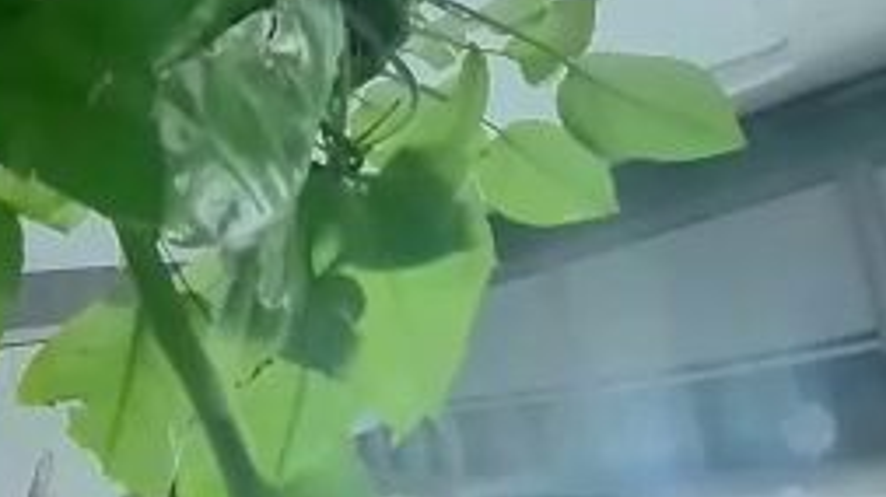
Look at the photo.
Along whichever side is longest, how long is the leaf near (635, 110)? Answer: 5.7 inches
